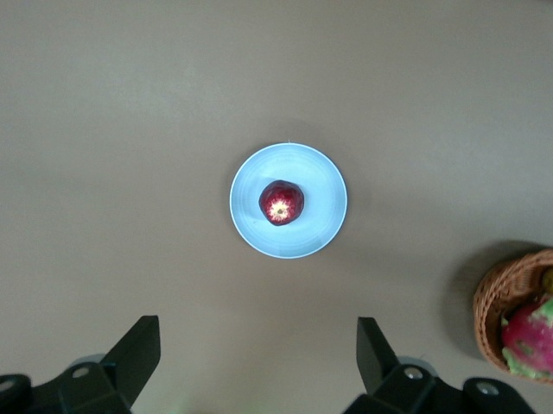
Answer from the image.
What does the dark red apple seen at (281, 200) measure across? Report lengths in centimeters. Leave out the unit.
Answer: 6.8
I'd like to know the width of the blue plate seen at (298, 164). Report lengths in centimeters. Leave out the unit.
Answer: 20.1
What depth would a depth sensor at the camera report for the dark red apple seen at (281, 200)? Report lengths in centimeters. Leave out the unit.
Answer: 51.4
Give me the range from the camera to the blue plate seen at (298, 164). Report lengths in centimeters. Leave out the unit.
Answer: 57.6
